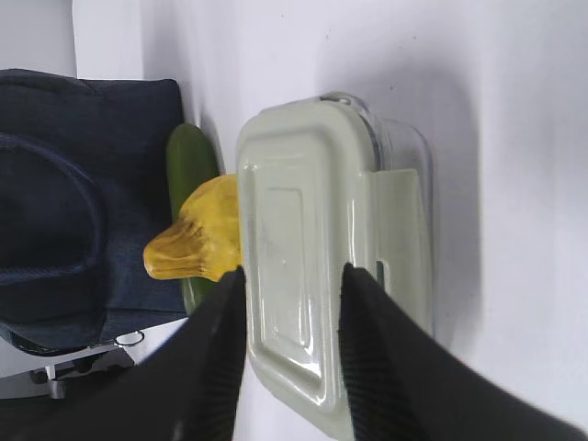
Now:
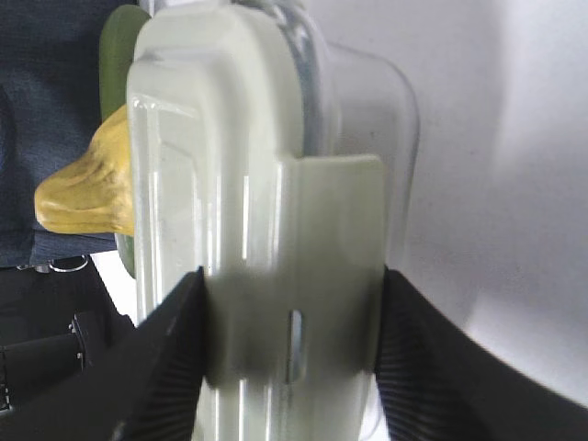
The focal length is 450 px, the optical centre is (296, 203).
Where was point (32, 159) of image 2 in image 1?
[110, 247]
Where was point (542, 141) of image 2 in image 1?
[472, 148]
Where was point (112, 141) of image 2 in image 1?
[198, 207]
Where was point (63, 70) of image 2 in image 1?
[137, 175]
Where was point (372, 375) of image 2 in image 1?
moved
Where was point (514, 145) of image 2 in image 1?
[459, 155]
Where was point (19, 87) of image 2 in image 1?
[107, 190]
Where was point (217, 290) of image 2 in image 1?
moved
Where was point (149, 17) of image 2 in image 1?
[200, 131]
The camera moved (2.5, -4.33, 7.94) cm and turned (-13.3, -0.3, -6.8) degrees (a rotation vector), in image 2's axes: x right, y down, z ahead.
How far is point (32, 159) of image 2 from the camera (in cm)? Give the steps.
In image 1: (110, 247)
Lens distortion: small
Without the rotation = (110, 247) rotated by (13.3, 0.3, 6.8) degrees = (113, 120)
Shift in x = 113 - 32 = 81 px
Pixels from centre = 113 - 296 = -183 px
Depth = (focal length * move right - pixels from centre * move ahead) / shift = (450 * 2.5 - (-183) * 7.94) / 81 = (1125 - (-1453.02)) / 81 = 2578.02 / 81 = 31.8 cm
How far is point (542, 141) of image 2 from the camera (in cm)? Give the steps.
In image 1: (472, 148)
Lens distortion: small
Without the rotation = (472, 148) rotated by (13.3, 0.3, 6.8) degrees = (496, 60)
Shift in y = 60 - 141 = -81 px
Pixels from centre = 60 - 203 = -143 px
Depth = (focal length * move down - pixels from centre * move ahead) / shift = (450 * (-4.33) - (-143) * 7.94) / (-81) = (-1948.5 - (-1135.42)) / (-81) = -813.08 / (-81) = 10.0 cm
